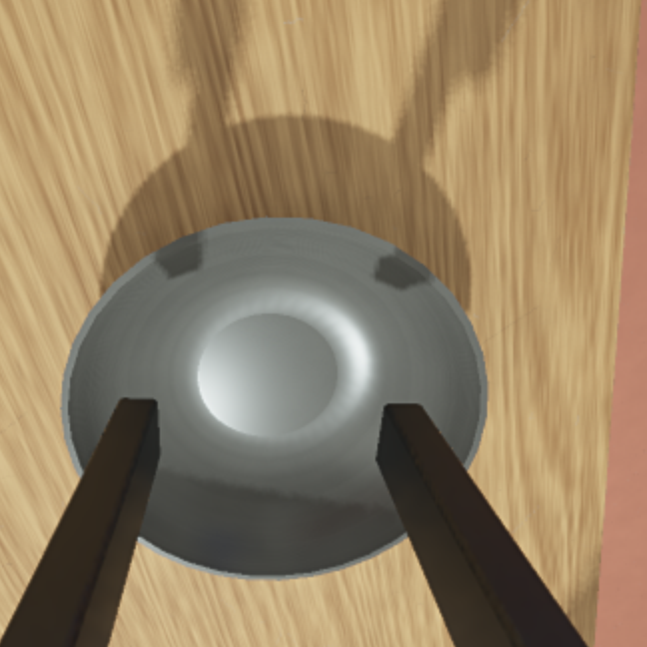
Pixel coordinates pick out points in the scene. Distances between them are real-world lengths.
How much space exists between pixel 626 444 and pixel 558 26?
1.370m

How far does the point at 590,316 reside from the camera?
239 mm

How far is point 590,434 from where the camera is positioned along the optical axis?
0.889 feet

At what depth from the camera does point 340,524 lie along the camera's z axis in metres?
0.227

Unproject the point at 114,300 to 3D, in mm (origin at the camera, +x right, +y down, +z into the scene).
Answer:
(-82, -10, 147)

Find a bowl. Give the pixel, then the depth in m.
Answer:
(274,390), 0.218 m

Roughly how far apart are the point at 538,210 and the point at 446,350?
0.260 feet

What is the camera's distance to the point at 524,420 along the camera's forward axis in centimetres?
25.9

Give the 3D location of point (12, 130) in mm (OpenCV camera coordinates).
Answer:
(-132, -83, 148)

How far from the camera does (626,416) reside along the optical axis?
1.263 meters

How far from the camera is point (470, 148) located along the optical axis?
192mm

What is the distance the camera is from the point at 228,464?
0.226 m

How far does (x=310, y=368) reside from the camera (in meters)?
0.217

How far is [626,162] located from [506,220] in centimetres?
5.4
